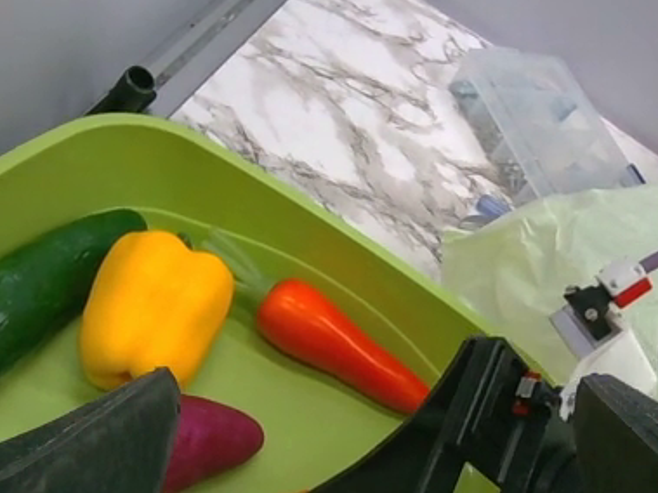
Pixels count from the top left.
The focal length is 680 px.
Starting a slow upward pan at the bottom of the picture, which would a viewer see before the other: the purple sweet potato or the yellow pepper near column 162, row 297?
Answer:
the purple sweet potato
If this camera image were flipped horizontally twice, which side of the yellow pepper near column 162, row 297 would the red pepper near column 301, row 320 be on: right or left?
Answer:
right
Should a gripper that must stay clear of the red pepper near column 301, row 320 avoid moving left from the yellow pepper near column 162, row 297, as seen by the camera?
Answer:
no
